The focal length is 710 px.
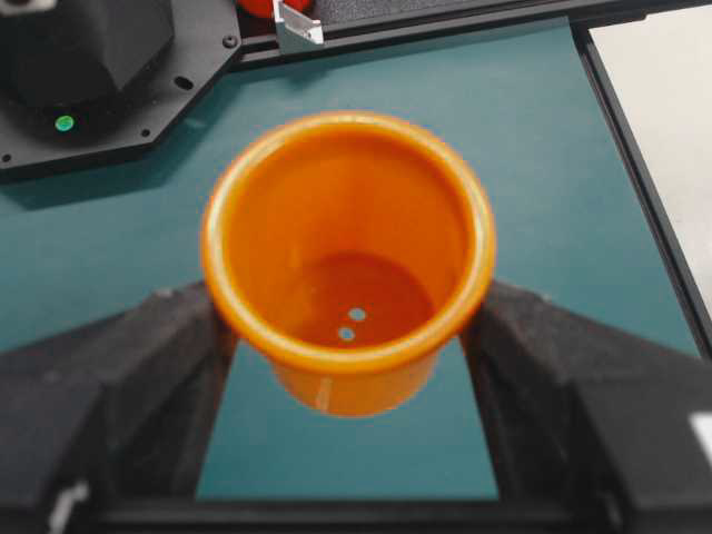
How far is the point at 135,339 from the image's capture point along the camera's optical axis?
0.112 metres

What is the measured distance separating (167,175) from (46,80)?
8.4 centimetres

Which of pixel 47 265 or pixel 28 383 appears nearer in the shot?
pixel 28 383

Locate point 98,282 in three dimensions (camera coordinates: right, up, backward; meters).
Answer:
(-0.138, -0.011, -0.398)

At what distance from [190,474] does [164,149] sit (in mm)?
325

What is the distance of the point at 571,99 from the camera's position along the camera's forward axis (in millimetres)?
437

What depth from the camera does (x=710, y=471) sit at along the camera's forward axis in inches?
3.48

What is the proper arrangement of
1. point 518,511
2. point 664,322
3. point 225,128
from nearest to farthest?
point 518,511
point 664,322
point 225,128

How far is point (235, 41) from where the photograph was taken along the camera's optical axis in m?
0.435

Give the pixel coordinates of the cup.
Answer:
(347, 256)

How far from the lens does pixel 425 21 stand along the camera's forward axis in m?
0.454

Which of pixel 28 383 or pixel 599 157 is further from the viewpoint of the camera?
pixel 599 157

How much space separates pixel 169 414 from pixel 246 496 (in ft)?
0.779

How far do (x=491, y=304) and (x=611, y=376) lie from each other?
42 mm

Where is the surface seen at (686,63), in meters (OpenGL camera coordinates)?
(0.222, 0.128, -0.454)

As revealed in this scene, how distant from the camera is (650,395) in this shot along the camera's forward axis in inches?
3.58

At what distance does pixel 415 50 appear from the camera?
1.488 feet

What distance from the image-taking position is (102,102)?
418mm
